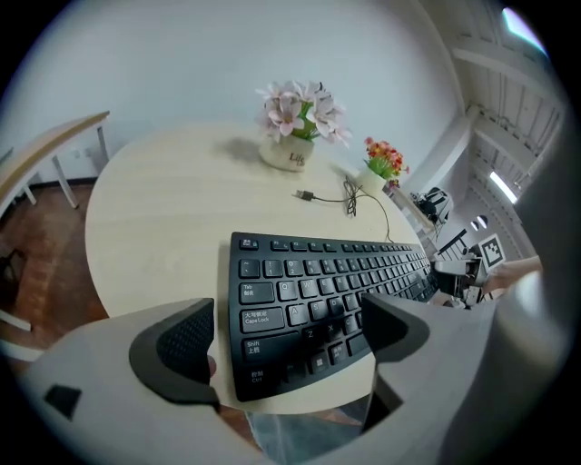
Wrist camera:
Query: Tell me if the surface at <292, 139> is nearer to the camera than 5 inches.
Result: nope
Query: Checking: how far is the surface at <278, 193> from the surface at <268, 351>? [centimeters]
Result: About 20.1 centimeters, straight-line.
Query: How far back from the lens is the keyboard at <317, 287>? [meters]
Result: I'd estimate 0.105 meters.
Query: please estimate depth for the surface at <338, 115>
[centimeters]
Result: The depth is 19.9 centimeters.
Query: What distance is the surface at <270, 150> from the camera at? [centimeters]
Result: About 27.1 centimeters from the camera.
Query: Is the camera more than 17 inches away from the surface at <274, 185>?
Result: nope
